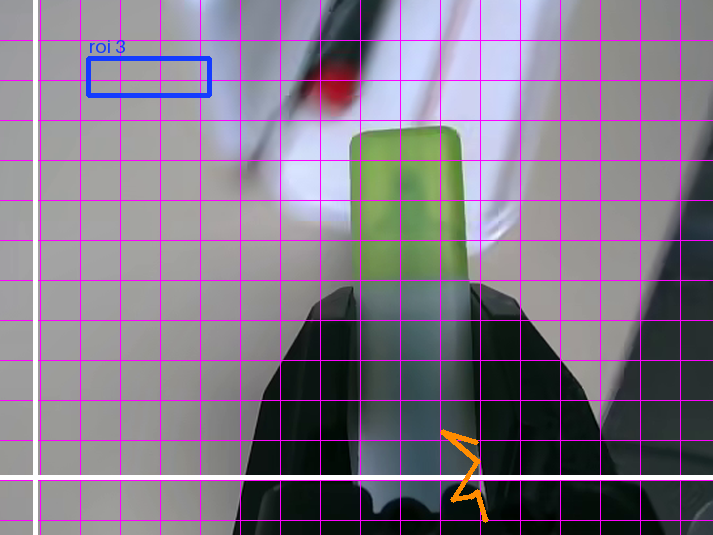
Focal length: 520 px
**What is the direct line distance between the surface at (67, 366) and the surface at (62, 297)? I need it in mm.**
25 mm

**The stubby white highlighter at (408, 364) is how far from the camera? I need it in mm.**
104 mm

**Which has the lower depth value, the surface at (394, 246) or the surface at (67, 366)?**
the surface at (394, 246)

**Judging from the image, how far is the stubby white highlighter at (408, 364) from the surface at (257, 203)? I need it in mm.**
105 mm

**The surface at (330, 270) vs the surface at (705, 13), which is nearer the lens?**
the surface at (330, 270)

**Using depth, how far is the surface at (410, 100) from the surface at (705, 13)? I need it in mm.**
126 mm

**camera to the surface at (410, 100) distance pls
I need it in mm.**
197 mm

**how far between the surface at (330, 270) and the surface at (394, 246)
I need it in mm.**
70 mm

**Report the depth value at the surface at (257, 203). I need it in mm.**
187 mm

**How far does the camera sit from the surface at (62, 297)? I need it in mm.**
179 mm

